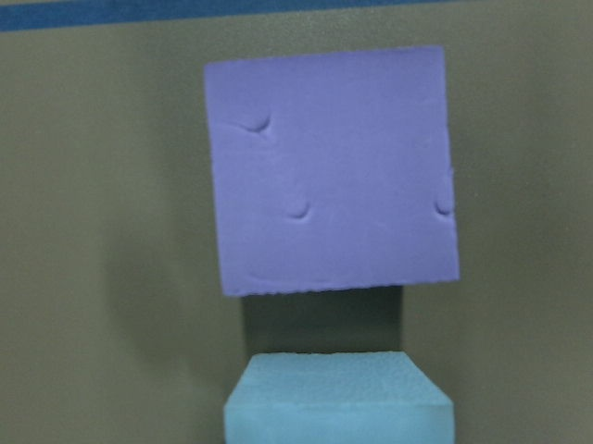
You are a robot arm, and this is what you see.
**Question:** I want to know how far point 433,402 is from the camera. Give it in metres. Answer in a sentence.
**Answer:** In this image, the depth of point 433,402 is roughly 0.113 m.

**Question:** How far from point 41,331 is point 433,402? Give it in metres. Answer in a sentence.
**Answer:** A string stretched from point 433,402 to point 41,331 would measure 0.152 m.

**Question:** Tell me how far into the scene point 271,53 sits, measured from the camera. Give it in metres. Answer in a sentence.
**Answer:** Along the camera's viewing axis, point 271,53 is 0.166 m out.

